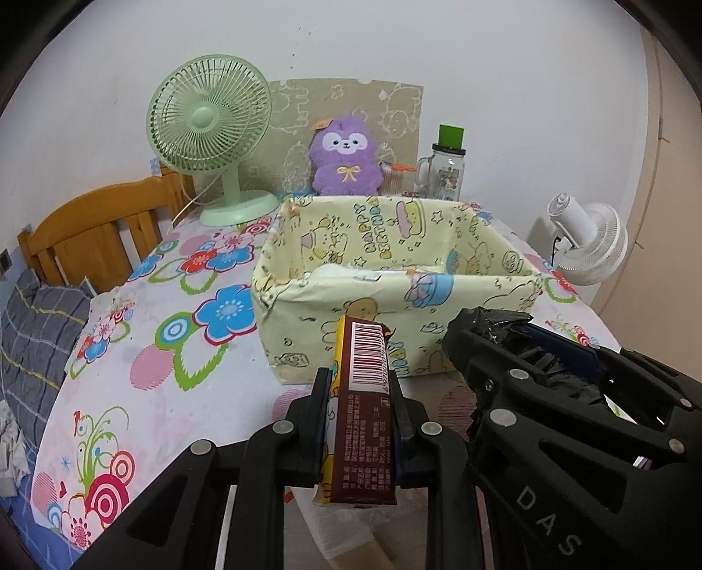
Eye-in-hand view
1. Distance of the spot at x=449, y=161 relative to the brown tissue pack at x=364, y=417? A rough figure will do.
54 cm
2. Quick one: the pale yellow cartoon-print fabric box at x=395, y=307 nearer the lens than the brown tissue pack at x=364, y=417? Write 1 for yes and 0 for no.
0
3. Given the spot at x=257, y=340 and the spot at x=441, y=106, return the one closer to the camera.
The spot at x=257, y=340
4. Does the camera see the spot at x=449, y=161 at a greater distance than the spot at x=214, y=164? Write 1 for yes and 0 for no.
1
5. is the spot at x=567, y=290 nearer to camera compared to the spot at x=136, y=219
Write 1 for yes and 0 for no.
1
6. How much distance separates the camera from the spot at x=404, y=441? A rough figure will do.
7 cm
